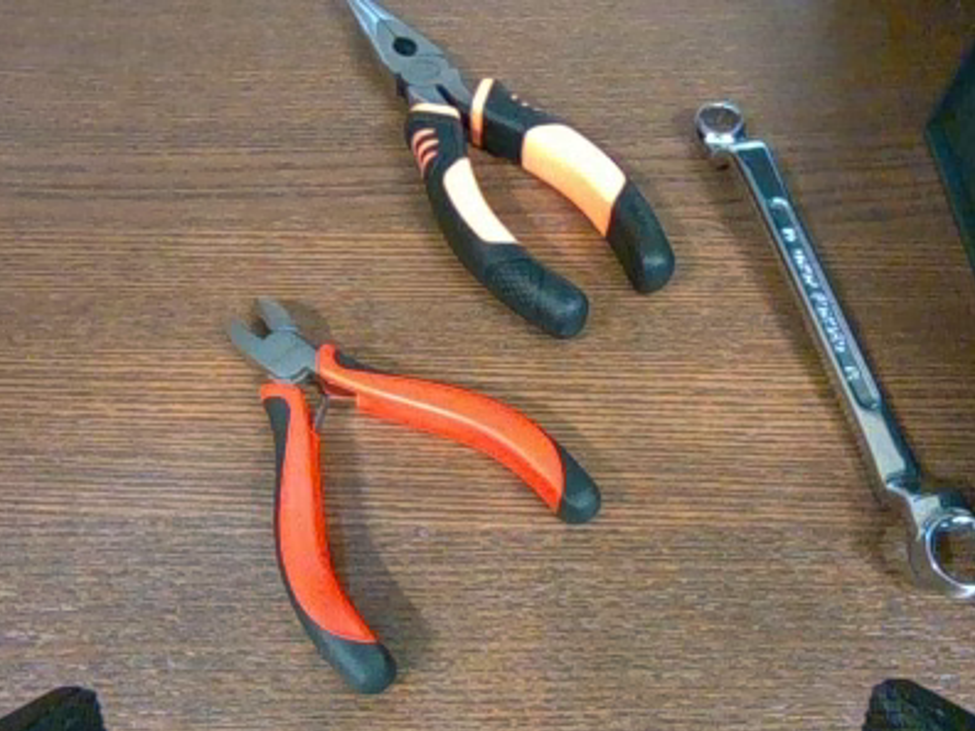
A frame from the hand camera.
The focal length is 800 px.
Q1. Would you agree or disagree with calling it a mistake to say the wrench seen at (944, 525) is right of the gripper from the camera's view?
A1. disagree

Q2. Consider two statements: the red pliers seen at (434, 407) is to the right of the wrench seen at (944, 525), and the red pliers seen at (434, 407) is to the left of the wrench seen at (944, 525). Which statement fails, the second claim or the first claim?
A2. the first claim

